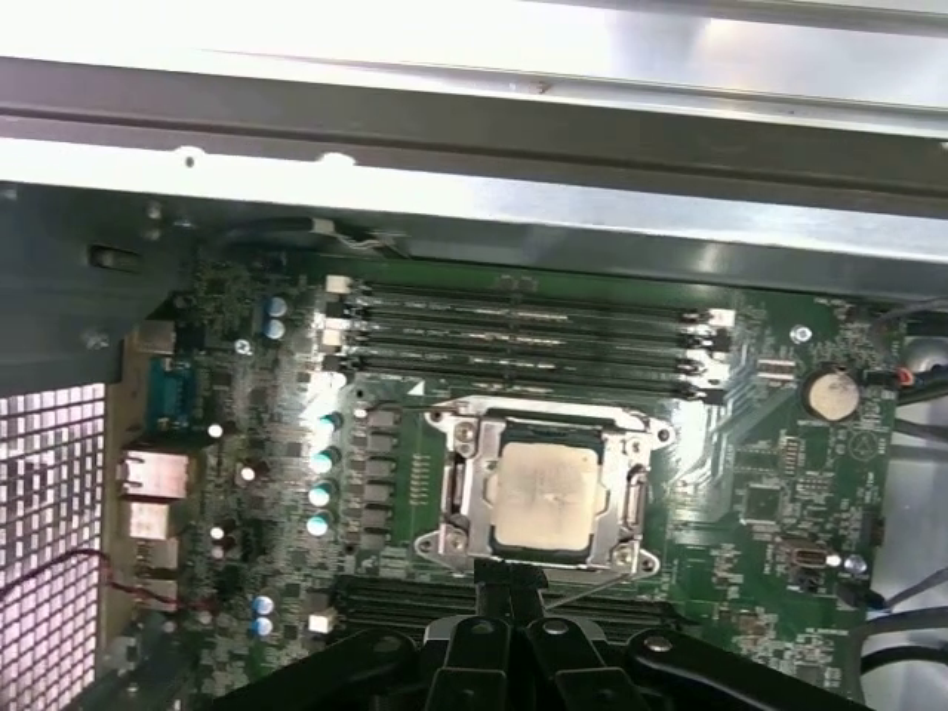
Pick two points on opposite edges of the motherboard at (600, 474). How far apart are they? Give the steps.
True size ≈ 28.8 cm
Edge pixels: (188, 474), (885, 474)
Size in pixels = 885 − 188 = 697 px
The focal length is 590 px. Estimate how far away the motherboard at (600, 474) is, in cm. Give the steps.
Distance = focal length × true size / size in pixels = 590 × 28.8 / 697 = 24.4 cm
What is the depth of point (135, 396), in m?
0.227
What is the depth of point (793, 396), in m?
0.246
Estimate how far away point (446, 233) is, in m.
0.213
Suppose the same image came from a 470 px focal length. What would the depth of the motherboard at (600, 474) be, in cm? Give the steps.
Distance = focal length × true size / size in pixels = 470 × 28.8 / 697 = 19.4 cm
